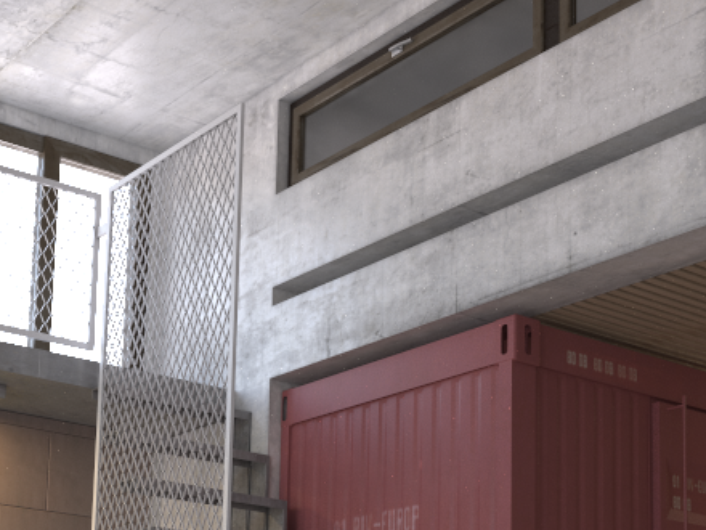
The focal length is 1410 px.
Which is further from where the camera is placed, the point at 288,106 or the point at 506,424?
the point at 288,106

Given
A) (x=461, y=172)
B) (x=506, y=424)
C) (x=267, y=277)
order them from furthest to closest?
(x=267, y=277) > (x=461, y=172) > (x=506, y=424)

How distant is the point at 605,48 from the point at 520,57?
651 mm

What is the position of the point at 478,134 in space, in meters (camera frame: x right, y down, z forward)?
(0.62, -0.63, 7.31)

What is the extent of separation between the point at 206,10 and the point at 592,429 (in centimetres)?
318

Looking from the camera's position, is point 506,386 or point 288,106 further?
point 288,106

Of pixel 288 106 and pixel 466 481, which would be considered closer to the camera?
pixel 466 481

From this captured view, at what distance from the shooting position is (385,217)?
25.5ft

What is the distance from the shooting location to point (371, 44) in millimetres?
8280

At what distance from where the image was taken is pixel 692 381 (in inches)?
303

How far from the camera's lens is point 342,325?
7848 millimetres

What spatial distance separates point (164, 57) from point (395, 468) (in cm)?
294

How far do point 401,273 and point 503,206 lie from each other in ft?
2.08

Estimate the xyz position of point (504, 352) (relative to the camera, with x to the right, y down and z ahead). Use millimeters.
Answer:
(781, 453, 7371)

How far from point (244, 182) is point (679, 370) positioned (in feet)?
9.72

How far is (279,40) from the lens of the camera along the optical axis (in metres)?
8.51

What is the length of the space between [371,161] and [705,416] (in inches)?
89.6

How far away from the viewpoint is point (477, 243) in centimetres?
712

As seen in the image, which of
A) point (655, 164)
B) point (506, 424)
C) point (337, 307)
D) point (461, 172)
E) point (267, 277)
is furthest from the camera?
point (267, 277)

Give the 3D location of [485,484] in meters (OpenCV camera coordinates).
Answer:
(0.65, 1.05, 6.82)

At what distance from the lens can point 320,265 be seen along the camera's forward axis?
815 cm

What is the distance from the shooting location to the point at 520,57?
24.0 feet

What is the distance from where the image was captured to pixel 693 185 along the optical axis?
6.12 metres
